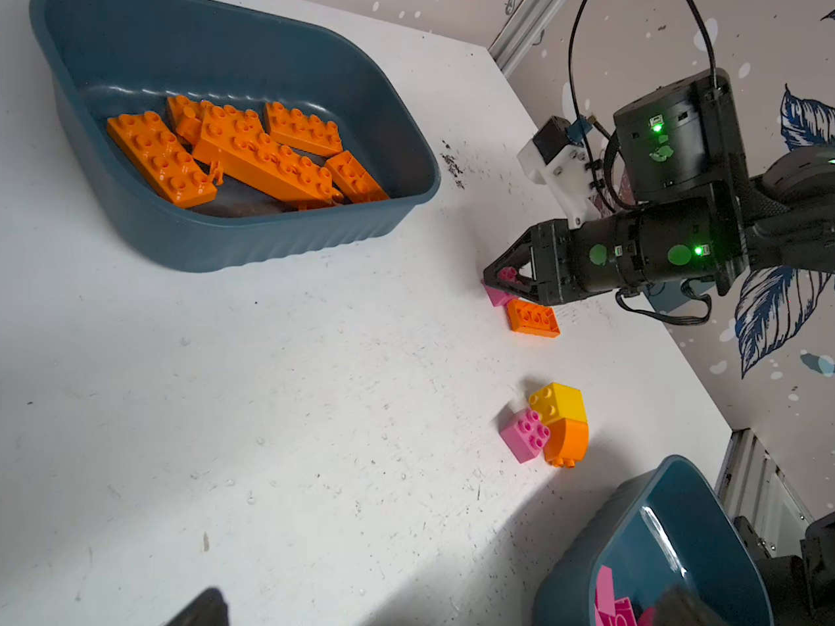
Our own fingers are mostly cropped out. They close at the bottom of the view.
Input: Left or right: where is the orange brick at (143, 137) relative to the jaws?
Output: Left
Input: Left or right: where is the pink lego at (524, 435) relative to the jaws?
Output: Right
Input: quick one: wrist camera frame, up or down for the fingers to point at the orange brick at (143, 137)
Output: Up
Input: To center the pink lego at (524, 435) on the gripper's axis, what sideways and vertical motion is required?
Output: Right by 7.4 cm / down by 13.7 cm
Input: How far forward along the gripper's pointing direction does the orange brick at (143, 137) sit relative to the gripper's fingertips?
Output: 25.3 cm
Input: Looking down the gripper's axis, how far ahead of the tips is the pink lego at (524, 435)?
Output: 24.2 cm
